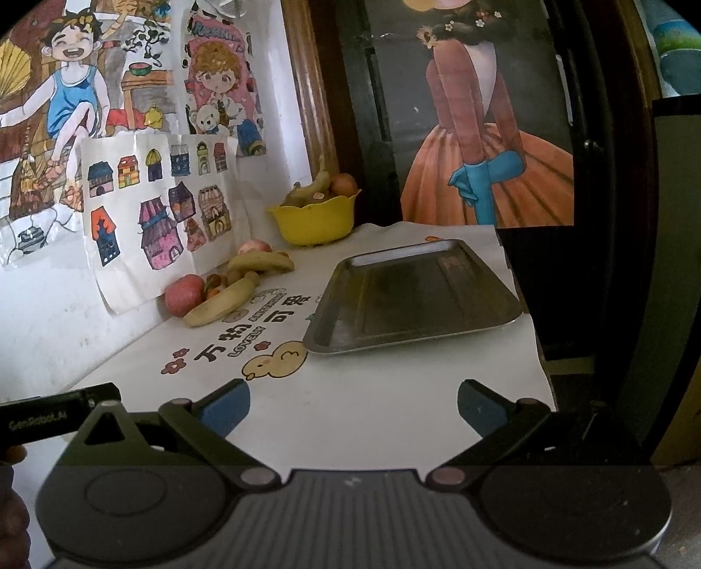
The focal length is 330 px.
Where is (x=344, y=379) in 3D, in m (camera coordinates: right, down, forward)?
(-0.007, 0.062, 0.263)

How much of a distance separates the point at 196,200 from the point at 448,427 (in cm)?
54.5

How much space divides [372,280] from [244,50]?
671mm

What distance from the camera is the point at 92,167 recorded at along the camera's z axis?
0.312m

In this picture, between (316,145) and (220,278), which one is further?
(316,145)

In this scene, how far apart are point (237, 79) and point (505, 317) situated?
2.407 ft

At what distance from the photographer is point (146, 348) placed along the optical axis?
1.217 feet

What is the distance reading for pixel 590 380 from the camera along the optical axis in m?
1.003

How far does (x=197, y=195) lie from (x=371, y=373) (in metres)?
0.469

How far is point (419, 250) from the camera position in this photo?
20.80 inches

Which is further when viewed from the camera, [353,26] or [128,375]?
[353,26]

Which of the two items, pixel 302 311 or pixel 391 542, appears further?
pixel 302 311

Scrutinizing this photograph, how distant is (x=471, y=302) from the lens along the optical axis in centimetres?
33.6

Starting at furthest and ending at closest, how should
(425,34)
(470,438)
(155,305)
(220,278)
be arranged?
(425,34) > (220,278) > (155,305) > (470,438)

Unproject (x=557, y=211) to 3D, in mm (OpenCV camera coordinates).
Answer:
(679, -310, 897)

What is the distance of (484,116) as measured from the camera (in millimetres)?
823

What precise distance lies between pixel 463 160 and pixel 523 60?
0.429 metres

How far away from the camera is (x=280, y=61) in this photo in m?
0.683

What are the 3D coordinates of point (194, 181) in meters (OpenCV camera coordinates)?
(-0.289, -0.224, 0.512)

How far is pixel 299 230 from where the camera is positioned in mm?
676

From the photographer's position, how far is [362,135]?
927 mm

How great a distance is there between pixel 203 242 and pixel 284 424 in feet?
1.409

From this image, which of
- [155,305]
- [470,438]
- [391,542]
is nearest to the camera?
[391,542]
